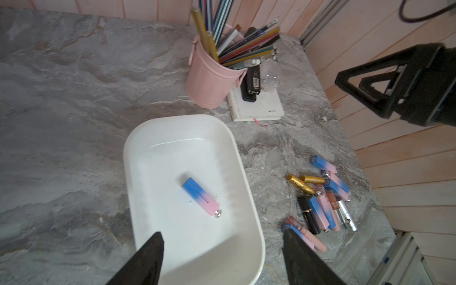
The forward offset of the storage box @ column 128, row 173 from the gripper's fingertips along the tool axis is 9.9 centimeters.
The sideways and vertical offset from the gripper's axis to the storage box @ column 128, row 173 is 11.7 centimeters to the left and 2.9 centimeters down.
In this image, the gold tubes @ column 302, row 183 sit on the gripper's right.
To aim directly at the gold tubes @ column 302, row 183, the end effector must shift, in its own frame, down.
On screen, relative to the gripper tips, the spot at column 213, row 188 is higher.
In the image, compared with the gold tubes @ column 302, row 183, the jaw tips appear lower.
